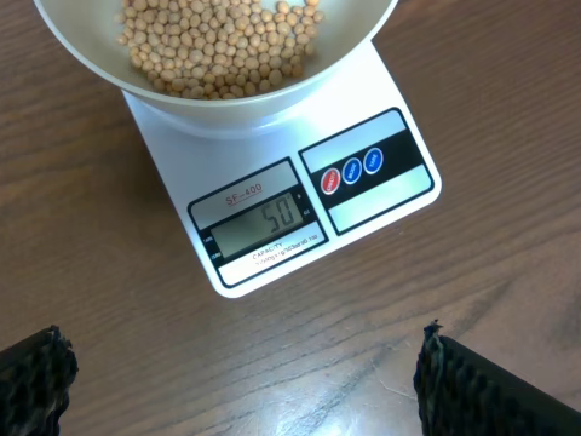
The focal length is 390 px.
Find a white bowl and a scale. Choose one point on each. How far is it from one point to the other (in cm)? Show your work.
White bowl: pixel (79, 18), depth: about 19.0 cm
Scale: pixel (286, 183), depth: about 23.3 cm
Difference across the image: about 13.0 cm
Depth difference = 23.3 - 19.0 = 4.3 cm
Distance = sqrt(difference across the image^2 + depth difference^2) = sqrt(13.0^2 + 4.3^2) = 13.7 cm
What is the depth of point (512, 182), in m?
0.250
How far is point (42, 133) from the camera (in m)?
0.259
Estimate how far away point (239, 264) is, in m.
0.230
